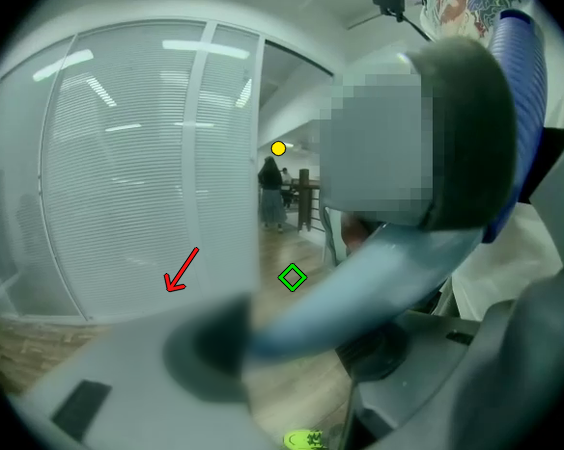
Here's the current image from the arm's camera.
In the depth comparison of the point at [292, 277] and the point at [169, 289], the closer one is the point at [169, 289].
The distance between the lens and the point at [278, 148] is 4.90 meters.
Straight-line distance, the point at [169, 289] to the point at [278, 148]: 5.18 meters.
